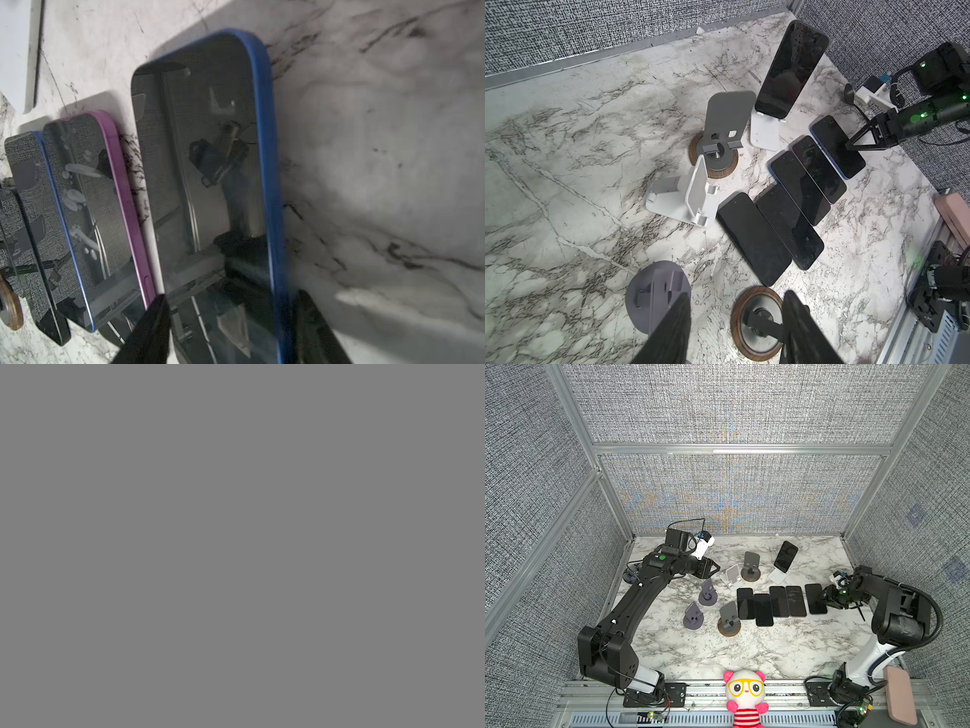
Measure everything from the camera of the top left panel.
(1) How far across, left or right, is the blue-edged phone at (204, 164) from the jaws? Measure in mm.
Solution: Left by 4 mm
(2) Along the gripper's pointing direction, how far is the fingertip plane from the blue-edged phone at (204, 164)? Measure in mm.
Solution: 20 mm
